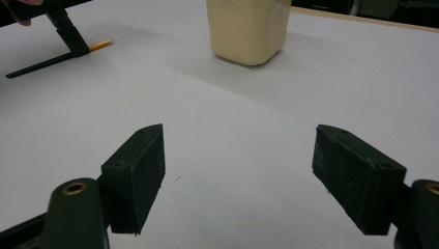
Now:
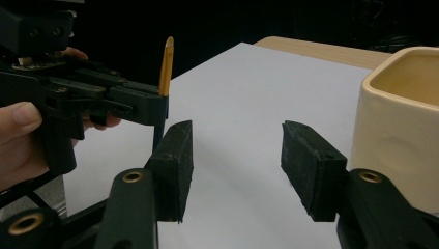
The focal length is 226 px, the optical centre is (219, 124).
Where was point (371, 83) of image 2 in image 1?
out of view
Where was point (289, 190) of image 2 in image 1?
[164, 68]
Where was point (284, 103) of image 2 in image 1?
[170, 23]
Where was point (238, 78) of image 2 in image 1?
[132, 9]
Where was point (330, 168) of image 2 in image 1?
on the gripper
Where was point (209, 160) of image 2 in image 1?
[96, 59]
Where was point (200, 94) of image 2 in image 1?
[91, 20]
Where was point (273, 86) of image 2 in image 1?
[164, 14]
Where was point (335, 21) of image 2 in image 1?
out of view
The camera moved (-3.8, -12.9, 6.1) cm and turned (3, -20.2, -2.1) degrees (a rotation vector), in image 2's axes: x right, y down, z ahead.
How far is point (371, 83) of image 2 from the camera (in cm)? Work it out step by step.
Same point in image 1: out of view, so can't triangulate
Depth ≈ 17.7 cm
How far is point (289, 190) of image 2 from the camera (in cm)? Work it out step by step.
Same point in image 1: (164, 68)
Lens distortion: small
With the camera's turn undone = (164, 68) rotated by (-3, 20.2, 2.1) degrees = (247, 81)
Disparity in y = 81 - 190 = -109 px
Pixels from centre = 81 - 124 = -43 px
Depth = (focal length × move down - pixels from centre × move ahead) / disparity = (226 × (-12.9) - (-43) × 6.1) / (-109) = (-2915.4 - (-262.3)) / (-109) = -2653.1 / (-109) = 24.3 cm
